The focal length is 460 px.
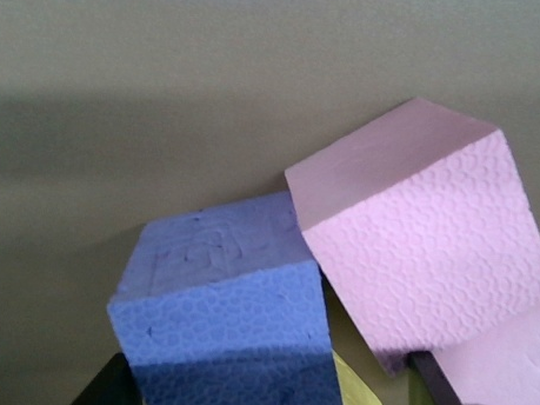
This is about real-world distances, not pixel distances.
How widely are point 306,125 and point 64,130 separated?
3.44 inches

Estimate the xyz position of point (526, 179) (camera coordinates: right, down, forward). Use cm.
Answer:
(10.8, -1.0, 18.3)

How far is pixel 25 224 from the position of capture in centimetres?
18.0

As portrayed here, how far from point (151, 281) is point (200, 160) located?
0.056 m

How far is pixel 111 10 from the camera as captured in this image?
15.4 centimetres

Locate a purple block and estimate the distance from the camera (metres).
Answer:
(227, 319), 0.129 metres

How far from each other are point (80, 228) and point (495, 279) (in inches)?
5.84

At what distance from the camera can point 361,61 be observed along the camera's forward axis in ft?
0.535

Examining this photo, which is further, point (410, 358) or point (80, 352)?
point (80, 352)

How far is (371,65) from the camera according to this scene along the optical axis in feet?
0.537

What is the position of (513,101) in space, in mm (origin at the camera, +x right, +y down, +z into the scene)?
(96, -40, 171)

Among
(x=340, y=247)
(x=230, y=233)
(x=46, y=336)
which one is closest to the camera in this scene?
(x=340, y=247)

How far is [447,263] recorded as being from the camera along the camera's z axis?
4.85 inches

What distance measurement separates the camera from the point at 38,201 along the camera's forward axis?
17.7 cm

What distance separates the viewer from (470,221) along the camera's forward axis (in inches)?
4.68

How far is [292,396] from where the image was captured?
13.9 centimetres

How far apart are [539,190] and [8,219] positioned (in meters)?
0.213

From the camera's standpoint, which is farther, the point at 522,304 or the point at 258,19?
the point at 258,19
